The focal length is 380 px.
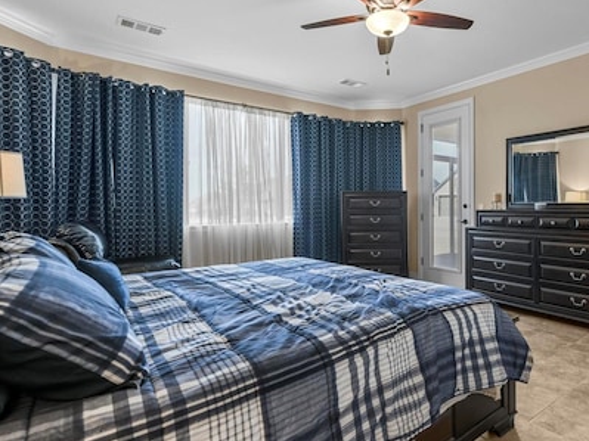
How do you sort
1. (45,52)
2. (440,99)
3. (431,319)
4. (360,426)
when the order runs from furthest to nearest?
(440,99) > (45,52) > (431,319) > (360,426)

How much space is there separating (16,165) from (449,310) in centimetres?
264

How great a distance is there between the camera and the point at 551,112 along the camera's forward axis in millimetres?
3387

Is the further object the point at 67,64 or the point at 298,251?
the point at 298,251

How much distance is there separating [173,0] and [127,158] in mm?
1557

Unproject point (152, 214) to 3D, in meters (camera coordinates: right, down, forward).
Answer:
(-1.31, -0.07, 3.99)

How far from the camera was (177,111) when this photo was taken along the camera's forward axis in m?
4.10

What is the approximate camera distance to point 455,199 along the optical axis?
456 cm

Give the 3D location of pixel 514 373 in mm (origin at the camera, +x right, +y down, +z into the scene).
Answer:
(1053, 734, 1653)

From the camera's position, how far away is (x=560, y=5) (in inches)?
96.4

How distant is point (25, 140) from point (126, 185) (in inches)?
31.0

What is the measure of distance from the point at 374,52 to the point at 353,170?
1.90 metres

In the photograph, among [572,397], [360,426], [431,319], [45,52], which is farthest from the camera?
[45,52]

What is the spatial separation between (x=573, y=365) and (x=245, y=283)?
2.29 m

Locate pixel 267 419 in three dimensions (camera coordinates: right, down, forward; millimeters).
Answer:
(-57, 537, 1075)

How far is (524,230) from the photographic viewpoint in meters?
3.26

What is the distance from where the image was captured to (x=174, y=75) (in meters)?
4.19

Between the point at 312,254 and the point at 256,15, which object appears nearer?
the point at 256,15

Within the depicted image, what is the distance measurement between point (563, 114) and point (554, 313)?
1966mm

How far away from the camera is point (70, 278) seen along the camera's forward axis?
1.24 metres

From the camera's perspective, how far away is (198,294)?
2.05 meters

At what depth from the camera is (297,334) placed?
1335 millimetres
